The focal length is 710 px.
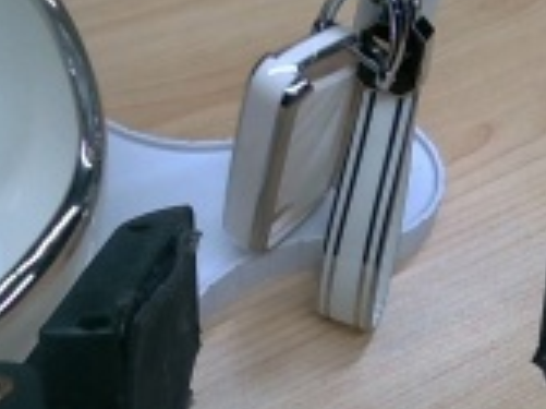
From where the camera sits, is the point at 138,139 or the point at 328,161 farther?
the point at 138,139

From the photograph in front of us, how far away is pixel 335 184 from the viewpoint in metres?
0.21

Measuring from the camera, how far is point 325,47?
0.536 feet

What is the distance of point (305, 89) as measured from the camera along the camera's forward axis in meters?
0.16

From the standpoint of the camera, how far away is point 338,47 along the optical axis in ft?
0.54

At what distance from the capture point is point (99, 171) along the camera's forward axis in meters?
0.16

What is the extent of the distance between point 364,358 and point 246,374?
3.4cm

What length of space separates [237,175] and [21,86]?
59 mm

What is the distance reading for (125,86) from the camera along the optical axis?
0.871 ft

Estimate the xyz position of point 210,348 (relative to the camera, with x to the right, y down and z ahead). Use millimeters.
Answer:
(-17, 41, 203)

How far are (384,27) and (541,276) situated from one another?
10.7cm

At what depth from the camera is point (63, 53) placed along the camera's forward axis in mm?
160

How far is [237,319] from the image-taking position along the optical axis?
209 millimetres

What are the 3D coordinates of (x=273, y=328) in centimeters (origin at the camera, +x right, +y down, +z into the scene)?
(0.0, 3.7, 20.8)

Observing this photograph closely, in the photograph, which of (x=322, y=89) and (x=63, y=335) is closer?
(x=63, y=335)

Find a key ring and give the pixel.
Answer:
[331,158]

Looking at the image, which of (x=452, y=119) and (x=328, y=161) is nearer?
(x=328, y=161)

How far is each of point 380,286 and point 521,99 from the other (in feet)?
0.39
